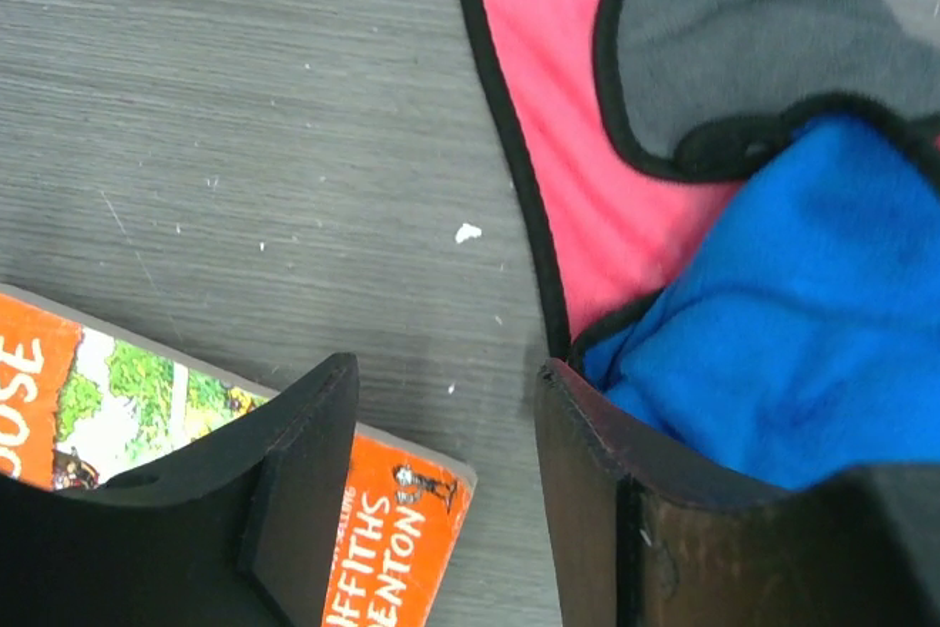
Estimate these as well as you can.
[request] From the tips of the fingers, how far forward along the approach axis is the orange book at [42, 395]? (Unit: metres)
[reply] 0.027 m in the pointing direction.
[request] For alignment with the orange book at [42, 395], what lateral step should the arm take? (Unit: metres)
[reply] Roughly 0.139 m left for the orange book at [42, 395].
